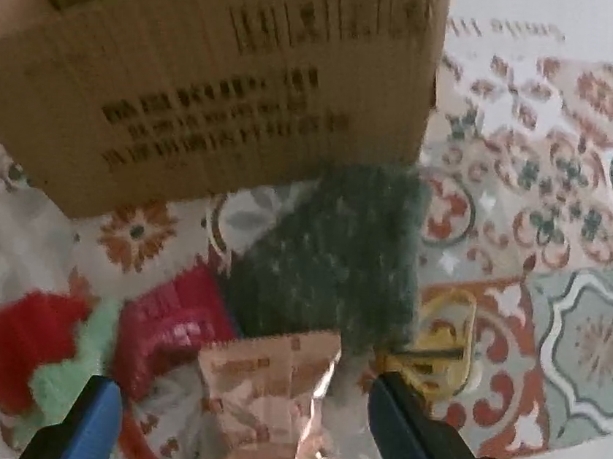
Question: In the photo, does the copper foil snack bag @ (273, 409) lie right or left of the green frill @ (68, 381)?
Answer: right

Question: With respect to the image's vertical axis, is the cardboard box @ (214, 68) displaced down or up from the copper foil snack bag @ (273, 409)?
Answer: up

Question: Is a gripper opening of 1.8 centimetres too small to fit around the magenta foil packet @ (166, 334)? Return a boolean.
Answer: true

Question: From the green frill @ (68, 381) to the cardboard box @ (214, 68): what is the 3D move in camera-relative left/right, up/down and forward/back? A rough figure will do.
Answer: right 7 centimetres, then up 14 centimetres, then back 0 centimetres

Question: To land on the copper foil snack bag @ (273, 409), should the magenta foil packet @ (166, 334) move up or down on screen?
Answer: down

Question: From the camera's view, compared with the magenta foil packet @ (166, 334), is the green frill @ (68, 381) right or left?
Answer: left

